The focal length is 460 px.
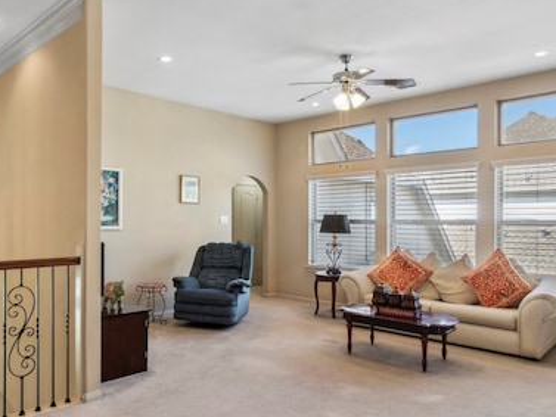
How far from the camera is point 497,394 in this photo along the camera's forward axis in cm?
361

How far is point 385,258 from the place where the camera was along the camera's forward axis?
6.42 m

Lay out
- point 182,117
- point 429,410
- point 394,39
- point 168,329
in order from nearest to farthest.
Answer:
point 429,410, point 394,39, point 168,329, point 182,117

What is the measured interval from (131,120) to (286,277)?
3.65 meters

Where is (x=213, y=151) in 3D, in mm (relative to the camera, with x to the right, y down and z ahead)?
(-1007, -861, 6912)

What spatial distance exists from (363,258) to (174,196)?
2925 millimetres

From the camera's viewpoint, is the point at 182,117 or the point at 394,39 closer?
the point at 394,39

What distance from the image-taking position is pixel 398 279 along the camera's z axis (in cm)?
573

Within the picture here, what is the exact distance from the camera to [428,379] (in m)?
3.87

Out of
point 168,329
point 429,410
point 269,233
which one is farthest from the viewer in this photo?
point 269,233

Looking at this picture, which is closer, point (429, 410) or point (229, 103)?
point (429, 410)

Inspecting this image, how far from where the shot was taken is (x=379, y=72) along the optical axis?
545 cm

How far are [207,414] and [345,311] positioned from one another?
6.53 feet

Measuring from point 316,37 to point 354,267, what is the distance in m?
3.68

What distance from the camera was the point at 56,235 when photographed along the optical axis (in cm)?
356

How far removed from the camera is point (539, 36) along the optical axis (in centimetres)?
452

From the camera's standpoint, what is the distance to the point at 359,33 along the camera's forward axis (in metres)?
4.32

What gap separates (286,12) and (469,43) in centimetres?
191

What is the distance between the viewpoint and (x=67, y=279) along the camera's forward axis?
3344mm

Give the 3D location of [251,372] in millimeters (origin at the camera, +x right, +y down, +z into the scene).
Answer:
(-238, 1426, 3870)

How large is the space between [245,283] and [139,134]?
94.6 inches

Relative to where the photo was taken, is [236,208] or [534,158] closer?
[534,158]

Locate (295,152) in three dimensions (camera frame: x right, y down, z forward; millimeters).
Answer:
(261, -916, 7756)
